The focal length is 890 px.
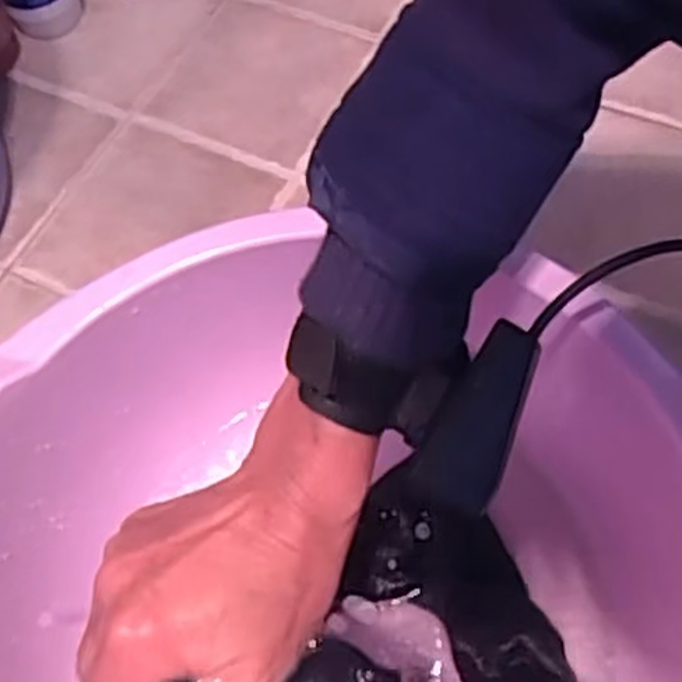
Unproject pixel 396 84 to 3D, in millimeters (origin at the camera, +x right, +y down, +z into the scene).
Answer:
(19, -88, 295)

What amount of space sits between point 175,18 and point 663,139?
39.5 centimetres

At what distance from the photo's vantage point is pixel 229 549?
341 millimetres

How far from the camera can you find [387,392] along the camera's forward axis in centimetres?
32.9

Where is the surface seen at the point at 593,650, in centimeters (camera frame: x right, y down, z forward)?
(12.8, 15.2, 47.6)

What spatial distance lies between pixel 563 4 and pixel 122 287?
0.894 feet

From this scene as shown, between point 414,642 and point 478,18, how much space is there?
1.105 ft

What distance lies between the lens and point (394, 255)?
0.998ft

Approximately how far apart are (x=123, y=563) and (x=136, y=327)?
0.149 meters

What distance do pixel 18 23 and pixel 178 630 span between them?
1.778ft

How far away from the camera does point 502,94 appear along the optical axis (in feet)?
0.893

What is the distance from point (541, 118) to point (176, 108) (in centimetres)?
43.9

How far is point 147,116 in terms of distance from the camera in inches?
26.04

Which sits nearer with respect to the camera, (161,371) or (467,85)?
(467,85)

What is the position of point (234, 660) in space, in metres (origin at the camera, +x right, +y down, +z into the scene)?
(-0.036, 0.106, 0.331)

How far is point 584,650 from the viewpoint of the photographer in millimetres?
481

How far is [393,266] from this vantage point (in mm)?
307

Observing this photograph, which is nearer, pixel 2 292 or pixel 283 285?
pixel 283 285

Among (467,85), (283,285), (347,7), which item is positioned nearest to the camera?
(467,85)

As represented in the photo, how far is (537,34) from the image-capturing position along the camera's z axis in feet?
0.849

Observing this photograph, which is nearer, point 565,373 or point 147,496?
point 565,373

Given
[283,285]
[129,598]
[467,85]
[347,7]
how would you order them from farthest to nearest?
1. [347,7]
2. [283,285]
3. [129,598]
4. [467,85]

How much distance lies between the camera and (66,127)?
66.5 centimetres
